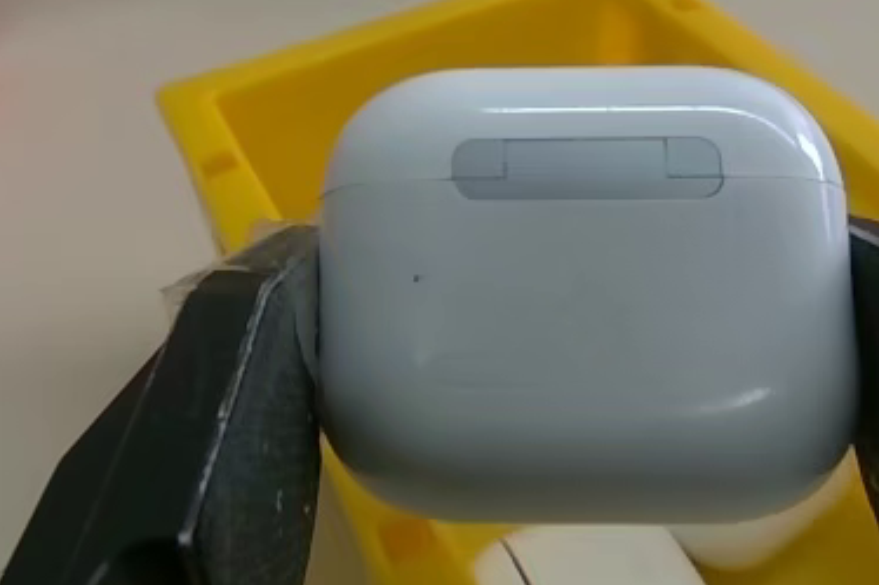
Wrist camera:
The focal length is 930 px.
For this image, determine the depth of the bin at x=266, y=120.
(a) 11 cm
(b) 50 cm
(c) 23 cm
(d) 108 cm
(c)
For my lab report, what is the width of the case at x=581, y=287?
(a) 5 cm
(b) 3 cm
(c) 2 cm
(d) 1 cm
(a)
Where along the depth axis is the case at x=581, y=287, counting from the camera?
(a) 15 cm
(b) 8 cm
(c) 26 cm
(b)
